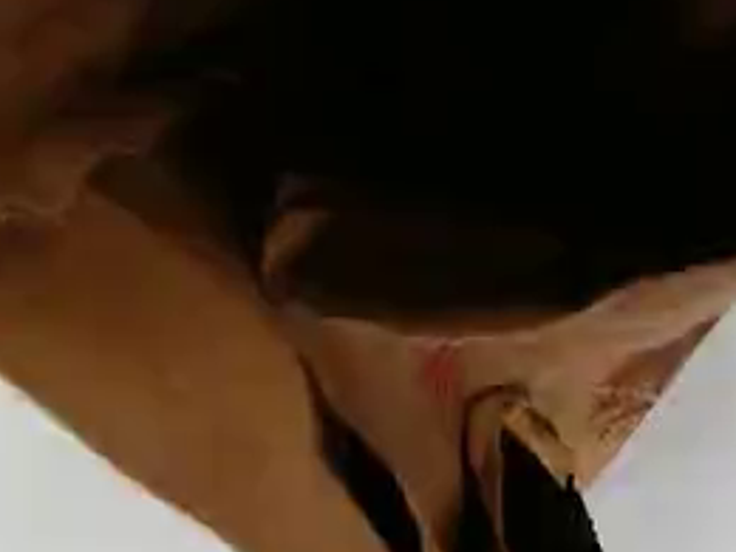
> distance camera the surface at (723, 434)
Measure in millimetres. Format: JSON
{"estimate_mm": 393}
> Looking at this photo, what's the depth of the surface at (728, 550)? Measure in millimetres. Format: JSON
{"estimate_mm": 410}
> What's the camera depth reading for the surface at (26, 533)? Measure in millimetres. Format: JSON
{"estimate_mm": 463}
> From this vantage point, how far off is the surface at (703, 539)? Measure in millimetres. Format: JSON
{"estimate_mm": 410}
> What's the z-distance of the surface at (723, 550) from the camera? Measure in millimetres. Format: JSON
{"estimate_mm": 410}
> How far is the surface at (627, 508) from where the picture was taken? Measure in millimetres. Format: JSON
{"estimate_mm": 411}
